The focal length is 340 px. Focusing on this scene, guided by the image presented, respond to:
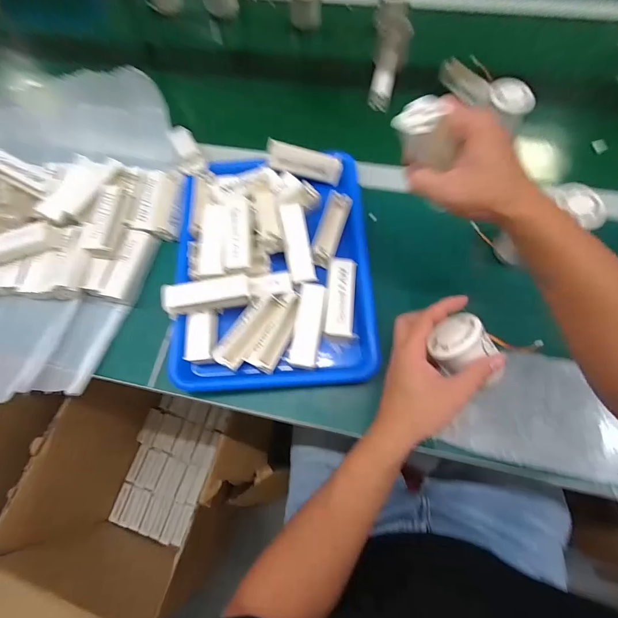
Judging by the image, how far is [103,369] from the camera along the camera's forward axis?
1.468 feet

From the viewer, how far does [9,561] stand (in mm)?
699

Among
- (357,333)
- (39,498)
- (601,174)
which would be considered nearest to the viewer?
(357,333)

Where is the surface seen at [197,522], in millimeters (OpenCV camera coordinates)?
(-210, 402, 640)

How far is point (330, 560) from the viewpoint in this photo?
312 millimetres

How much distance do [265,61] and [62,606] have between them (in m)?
1.28

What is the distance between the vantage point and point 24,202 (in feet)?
1.58

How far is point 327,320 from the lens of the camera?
0.42m

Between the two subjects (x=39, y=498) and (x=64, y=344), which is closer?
(x=64, y=344)

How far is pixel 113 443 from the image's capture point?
94.7cm

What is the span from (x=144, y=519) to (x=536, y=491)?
3.208 ft

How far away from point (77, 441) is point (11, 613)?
1.054ft

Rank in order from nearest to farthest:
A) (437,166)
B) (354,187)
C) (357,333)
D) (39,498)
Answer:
(437,166), (357,333), (354,187), (39,498)

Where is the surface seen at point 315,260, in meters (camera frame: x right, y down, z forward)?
(0.008, -0.065, 0.454)

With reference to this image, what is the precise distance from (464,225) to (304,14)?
0.54m

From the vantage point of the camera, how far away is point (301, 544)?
314mm

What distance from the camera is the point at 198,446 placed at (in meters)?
1.03

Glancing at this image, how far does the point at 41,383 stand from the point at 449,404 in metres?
0.48

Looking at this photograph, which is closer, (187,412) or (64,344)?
(64,344)

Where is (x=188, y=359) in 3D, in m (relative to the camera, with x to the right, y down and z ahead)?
(-0.148, 0.062, 0.418)

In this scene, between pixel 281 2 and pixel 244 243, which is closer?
pixel 244 243

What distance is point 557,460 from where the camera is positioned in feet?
1.21

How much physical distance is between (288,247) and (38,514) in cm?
83.7
